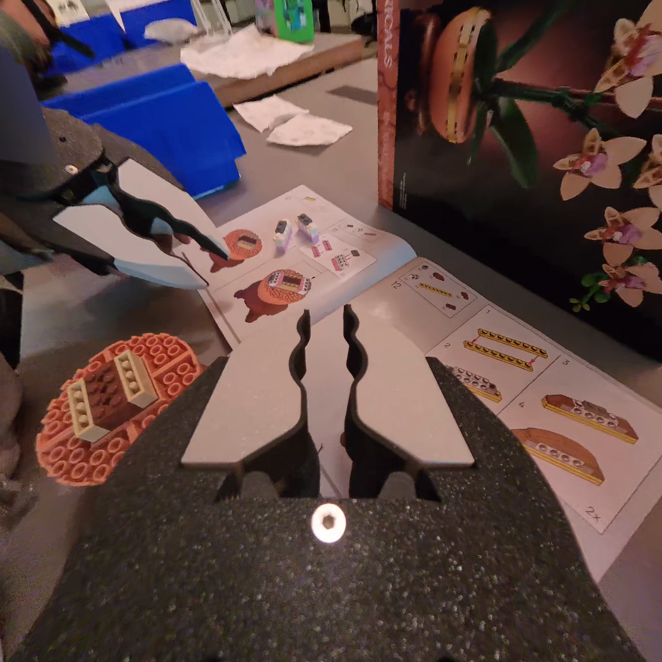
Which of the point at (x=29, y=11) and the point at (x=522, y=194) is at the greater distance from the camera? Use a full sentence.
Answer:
Comparing the point at (x=29, y=11) with the point at (x=522, y=194), the object at greater depth is the point at (x=29, y=11).
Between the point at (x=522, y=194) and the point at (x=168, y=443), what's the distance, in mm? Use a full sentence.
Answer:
The distance from the point at (x=522, y=194) to the point at (x=168, y=443) is 227 mm.
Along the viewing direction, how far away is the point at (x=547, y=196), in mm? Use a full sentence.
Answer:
From the viewpoint of this photo, the point at (x=547, y=196) is 167 mm away.
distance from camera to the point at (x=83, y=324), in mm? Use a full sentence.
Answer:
The point at (x=83, y=324) has a depth from the camera of 261 mm.
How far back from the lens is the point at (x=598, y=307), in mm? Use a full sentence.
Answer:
The point at (x=598, y=307) has a depth from the camera of 177 mm.
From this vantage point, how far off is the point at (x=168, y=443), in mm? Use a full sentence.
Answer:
From the viewpoint of this photo, the point at (x=168, y=443) is 66 mm away.
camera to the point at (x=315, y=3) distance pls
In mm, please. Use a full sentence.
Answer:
The point at (x=315, y=3) lies at roughly 2094 mm from the camera.
